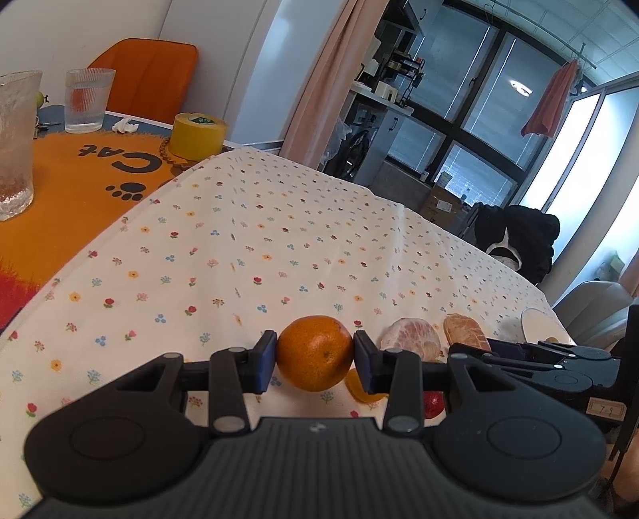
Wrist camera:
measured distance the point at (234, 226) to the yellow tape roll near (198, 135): 18 cm.
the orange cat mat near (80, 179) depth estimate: 24 cm.
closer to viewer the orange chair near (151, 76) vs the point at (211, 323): The point at (211, 323).
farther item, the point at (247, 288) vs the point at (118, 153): The point at (118, 153).
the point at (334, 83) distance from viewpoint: 102 cm.
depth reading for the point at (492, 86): 197 cm.
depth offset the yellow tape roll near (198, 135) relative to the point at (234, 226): 8 cm.
